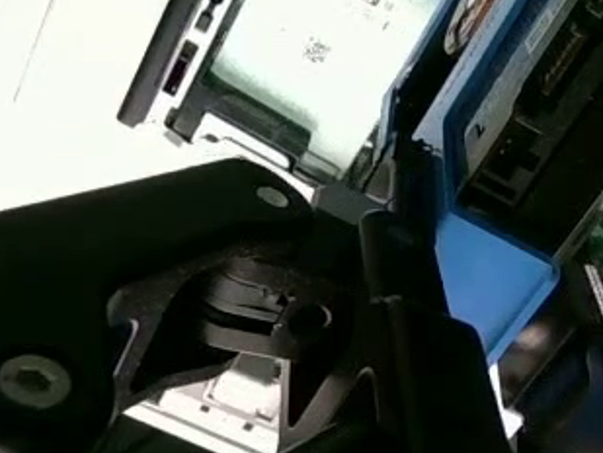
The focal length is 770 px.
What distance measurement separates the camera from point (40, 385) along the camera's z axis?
0.235ft

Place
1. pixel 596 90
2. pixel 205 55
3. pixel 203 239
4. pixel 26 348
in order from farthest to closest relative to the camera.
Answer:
pixel 205 55
pixel 596 90
pixel 203 239
pixel 26 348

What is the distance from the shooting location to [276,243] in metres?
0.105

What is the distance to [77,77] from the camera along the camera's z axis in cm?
53.6

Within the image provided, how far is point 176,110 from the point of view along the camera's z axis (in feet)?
1.167

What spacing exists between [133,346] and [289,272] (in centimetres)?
2.3

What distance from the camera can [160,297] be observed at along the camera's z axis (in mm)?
94

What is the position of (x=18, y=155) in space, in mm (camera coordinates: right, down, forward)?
(-191, -48, 569)

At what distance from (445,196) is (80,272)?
0.066 metres

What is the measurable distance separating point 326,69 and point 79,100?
0.251 meters

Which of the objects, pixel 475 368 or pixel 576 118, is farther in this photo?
pixel 576 118

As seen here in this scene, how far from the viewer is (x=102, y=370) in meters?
0.075

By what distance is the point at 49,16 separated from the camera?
519 mm

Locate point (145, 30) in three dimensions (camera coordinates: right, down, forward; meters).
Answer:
(-0.063, -0.081, 0.339)

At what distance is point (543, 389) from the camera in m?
0.123

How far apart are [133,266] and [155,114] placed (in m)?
0.277

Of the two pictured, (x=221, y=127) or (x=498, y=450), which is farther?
(x=221, y=127)

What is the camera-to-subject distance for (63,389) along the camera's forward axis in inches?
2.81

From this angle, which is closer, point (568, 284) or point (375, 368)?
point (375, 368)

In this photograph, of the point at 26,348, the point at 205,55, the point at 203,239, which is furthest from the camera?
the point at 205,55

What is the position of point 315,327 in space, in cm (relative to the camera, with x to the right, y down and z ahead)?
(0.2, 1.4, 11.0)

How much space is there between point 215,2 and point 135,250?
0.257 metres

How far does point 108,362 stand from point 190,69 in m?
0.282
